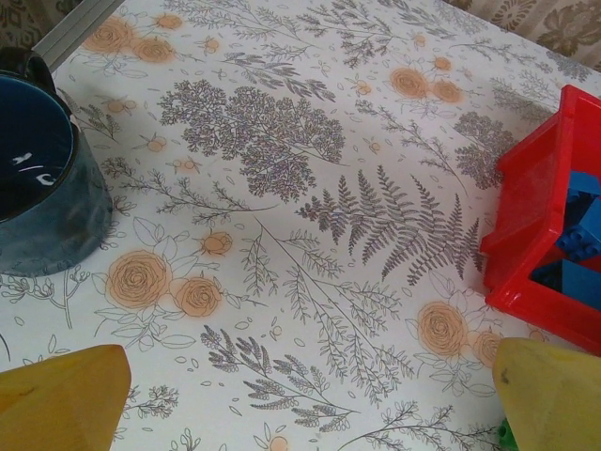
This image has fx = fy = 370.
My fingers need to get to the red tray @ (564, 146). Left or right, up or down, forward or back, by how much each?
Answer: 183 mm right, 11 mm up and 187 mm forward
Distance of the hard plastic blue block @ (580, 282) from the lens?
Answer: approximately 268 mm
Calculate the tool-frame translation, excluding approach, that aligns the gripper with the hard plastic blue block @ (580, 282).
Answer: 203 mm right and 83 mm down
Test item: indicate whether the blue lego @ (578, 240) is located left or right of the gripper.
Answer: right
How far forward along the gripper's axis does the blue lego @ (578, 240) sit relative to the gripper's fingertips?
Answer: approximately 193 mm
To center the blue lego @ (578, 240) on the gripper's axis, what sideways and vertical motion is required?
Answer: 223 mm right and 68 mm down
